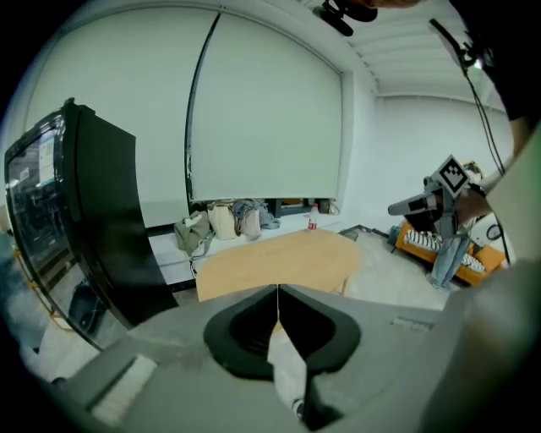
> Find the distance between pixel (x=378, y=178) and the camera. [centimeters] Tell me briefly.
Pixel (x=378, y=178) appears at a camera distance of 185.7cm.
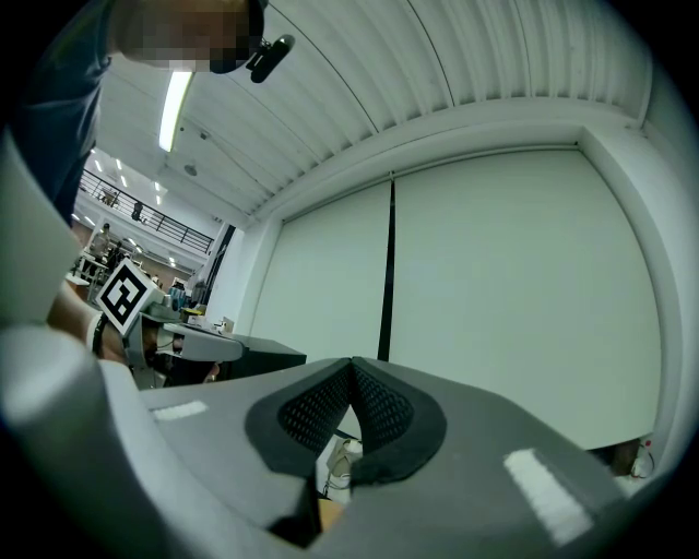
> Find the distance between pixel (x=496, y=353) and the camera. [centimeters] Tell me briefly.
Pixel (x=496, y=353) appears at a camera distance of 59.8cm.
